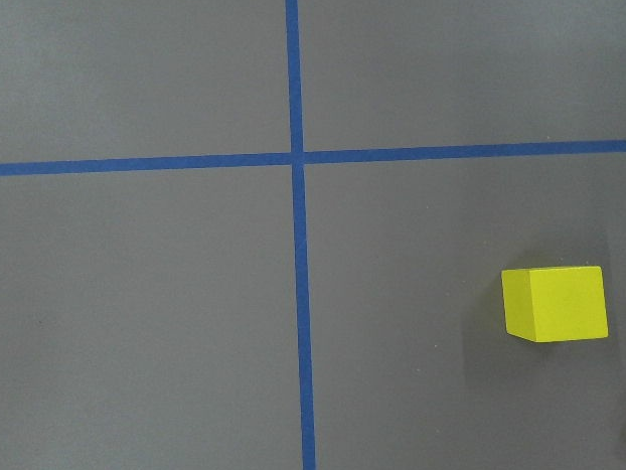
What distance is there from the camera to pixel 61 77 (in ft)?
1.256

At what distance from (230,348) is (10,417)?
0.180 meters

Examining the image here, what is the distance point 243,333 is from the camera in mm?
367

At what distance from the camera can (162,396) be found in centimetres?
36.4

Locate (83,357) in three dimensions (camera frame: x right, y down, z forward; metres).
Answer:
(-0.180, 0.096, 0.367)

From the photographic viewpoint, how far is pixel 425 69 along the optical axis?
1.254 ft

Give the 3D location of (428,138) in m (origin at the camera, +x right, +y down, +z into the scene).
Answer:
(0.093, -0.078, 0.378)

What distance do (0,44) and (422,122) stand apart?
354mm

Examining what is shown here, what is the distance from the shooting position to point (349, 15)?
38.6cm

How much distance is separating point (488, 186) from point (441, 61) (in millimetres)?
110

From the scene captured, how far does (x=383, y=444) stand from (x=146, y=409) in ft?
0.612

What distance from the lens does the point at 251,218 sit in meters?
0.374

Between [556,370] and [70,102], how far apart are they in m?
0.444

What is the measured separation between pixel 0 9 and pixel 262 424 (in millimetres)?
403

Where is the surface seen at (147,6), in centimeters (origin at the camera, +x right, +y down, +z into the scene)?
(-13.7, -19.0, 38.7)

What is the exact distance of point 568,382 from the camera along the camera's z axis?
364mm

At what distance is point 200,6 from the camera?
15.22 inches

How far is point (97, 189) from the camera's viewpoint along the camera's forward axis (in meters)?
0.376
